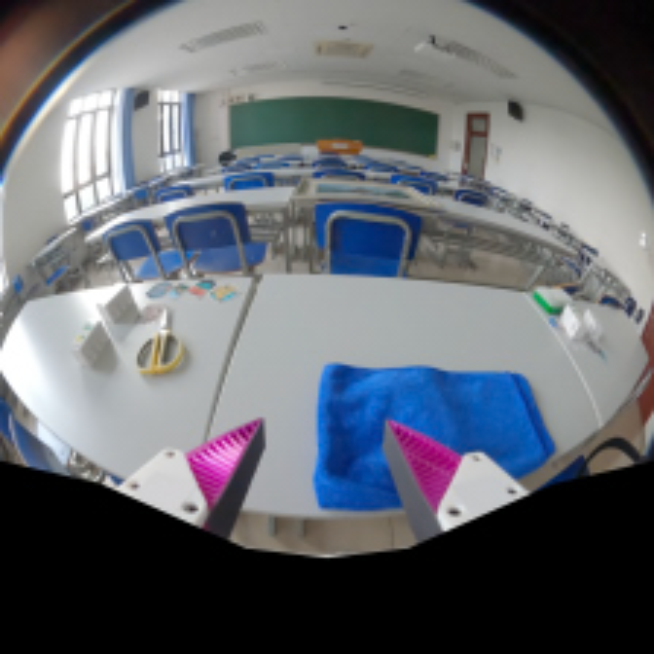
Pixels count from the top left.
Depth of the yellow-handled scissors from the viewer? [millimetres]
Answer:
The camera is 319 mm from the yellow-handled scissors.
